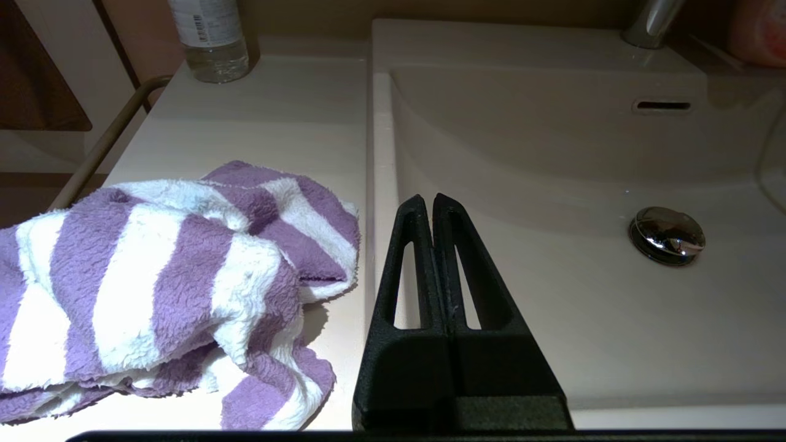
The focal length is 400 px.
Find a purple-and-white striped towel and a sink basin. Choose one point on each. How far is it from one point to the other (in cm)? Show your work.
Purple-and-white striped towel: pixel (172, 270), depth ≈ 18.3 cm
Sink basin: pixel (552, 288), depth ≈ 33.5 cm
Offset across the image ≈ 23.7 cm
Depth offset = 33.5 - 18.3 = 15.2 cm
Straight-line distance = √(offset across the image² + depth offset²) = √(23.7² + 15.2²) = 28.2 cm
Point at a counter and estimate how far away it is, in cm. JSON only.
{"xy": [258, 123], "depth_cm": 39.3}
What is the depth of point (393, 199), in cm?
24.1
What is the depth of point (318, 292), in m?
0.249
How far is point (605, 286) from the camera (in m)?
0.342
